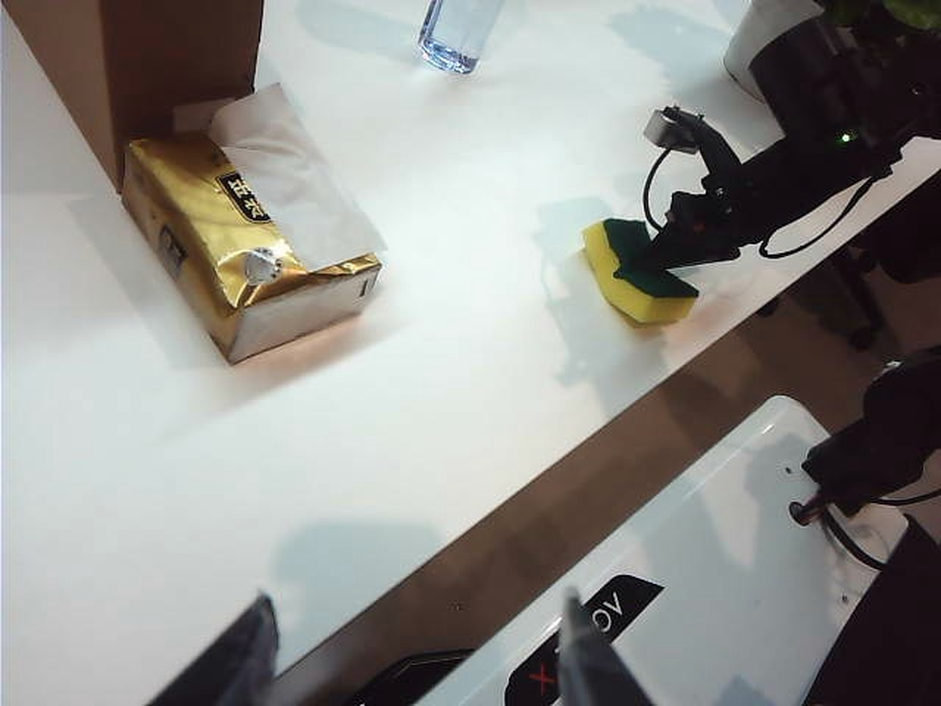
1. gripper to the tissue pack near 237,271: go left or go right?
left
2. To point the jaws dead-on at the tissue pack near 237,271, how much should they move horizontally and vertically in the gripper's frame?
13.3 cm left, 6.4 cm down
